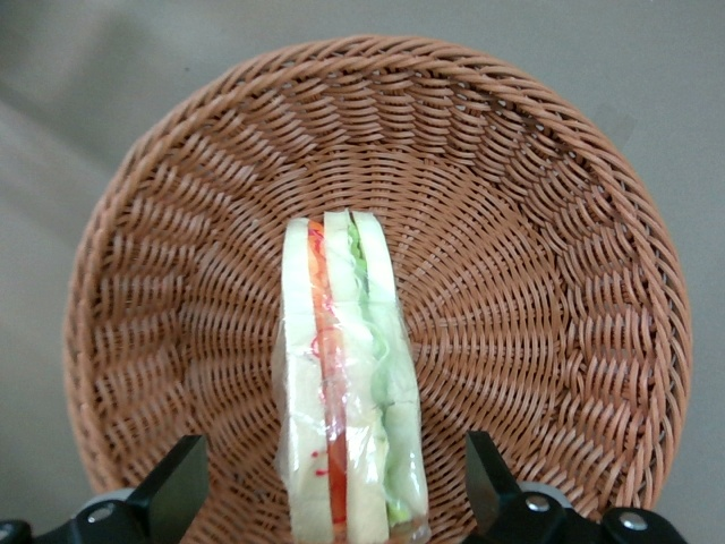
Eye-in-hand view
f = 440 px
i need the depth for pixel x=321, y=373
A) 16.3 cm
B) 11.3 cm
A
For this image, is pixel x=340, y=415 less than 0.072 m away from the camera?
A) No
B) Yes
A
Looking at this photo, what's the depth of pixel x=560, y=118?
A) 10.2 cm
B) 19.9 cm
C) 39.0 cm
B
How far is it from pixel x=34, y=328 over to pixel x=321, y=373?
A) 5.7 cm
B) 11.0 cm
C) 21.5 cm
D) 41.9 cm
C
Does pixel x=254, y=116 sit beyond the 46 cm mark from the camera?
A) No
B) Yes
A
